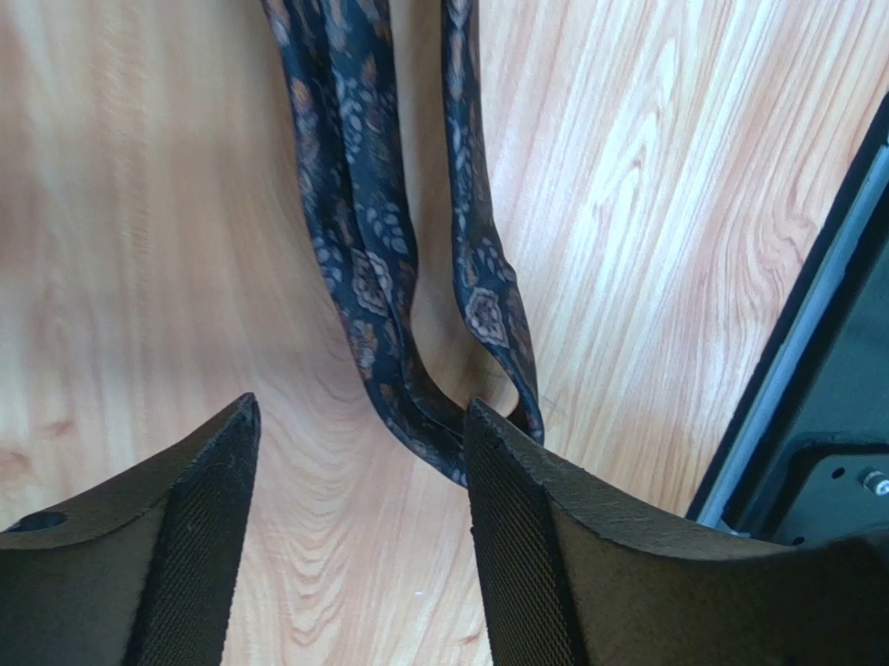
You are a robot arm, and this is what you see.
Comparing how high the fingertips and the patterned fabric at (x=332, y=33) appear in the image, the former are lower.
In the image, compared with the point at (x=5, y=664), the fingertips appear higher.
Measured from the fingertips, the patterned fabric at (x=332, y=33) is 9.2 cm away.
